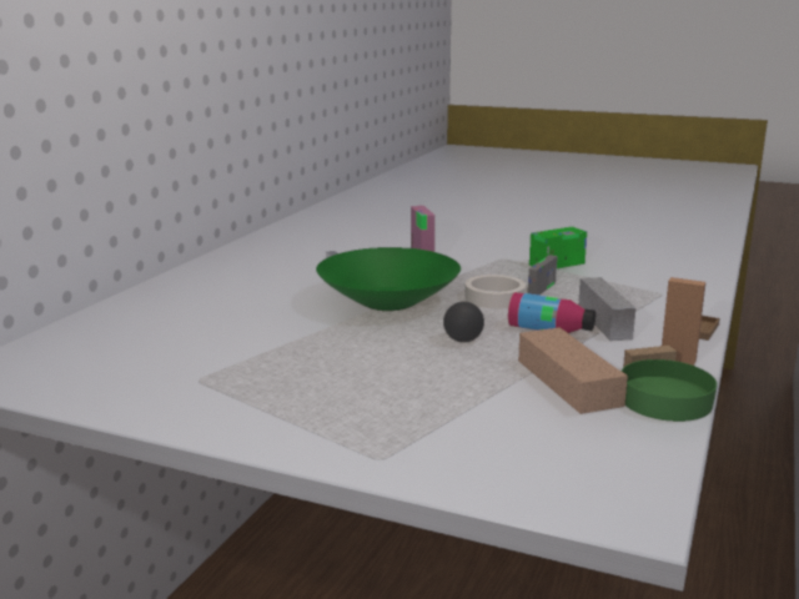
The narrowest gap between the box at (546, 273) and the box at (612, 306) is 72 millimetres.
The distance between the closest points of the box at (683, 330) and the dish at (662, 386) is 66 millimetres.
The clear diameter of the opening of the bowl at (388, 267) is 220 millimetres.
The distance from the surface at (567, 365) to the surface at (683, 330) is 194 millimetres.
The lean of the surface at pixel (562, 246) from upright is 0°.
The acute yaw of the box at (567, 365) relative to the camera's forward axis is 19°.
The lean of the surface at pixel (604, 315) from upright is 0°.
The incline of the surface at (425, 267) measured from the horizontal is 39°.
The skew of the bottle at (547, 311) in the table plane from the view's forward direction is 66°.
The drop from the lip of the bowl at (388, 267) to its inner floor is 49 millimetres.
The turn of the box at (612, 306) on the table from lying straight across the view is 82°.
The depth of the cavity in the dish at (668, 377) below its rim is 22 millimetres.
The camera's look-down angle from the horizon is 20°.
